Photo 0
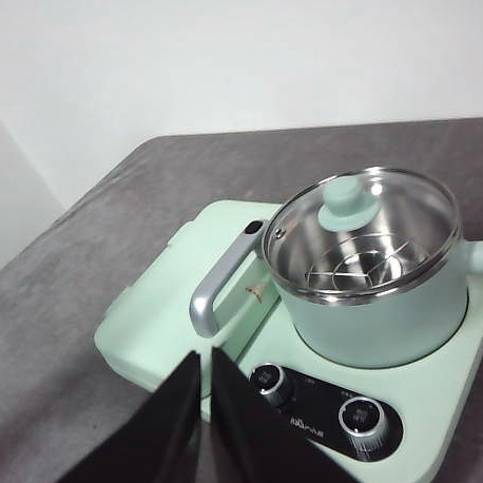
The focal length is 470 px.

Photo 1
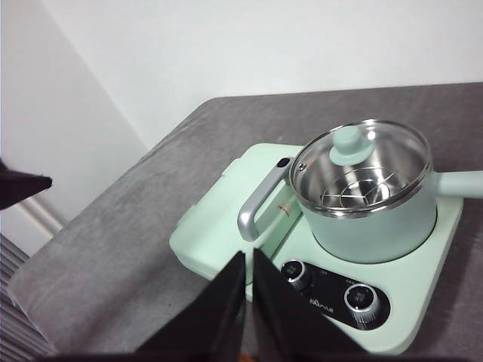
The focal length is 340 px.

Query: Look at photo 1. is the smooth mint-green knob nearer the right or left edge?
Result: right
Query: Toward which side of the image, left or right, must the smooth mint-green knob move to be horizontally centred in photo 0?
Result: left
